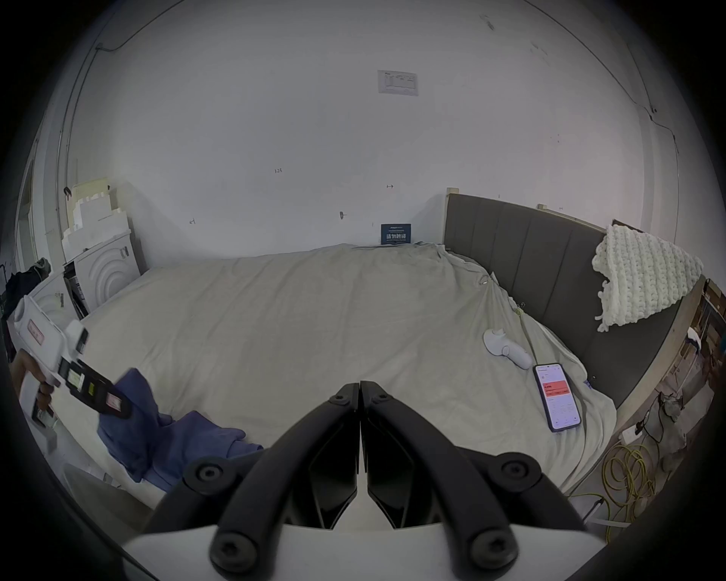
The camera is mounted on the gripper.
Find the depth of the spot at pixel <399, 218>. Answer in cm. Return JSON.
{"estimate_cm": 118.4}
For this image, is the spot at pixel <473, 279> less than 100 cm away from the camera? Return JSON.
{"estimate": true}
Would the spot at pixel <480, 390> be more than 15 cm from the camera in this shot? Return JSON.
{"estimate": true}
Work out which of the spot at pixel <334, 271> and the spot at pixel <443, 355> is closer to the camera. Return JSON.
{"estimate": "spot at pixel <443, 355>"}
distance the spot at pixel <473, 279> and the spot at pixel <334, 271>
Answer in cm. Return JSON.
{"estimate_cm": 53.0}
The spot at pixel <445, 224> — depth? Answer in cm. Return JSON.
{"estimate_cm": 109.7}
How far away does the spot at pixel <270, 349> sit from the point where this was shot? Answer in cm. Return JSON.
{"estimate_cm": 46.3}
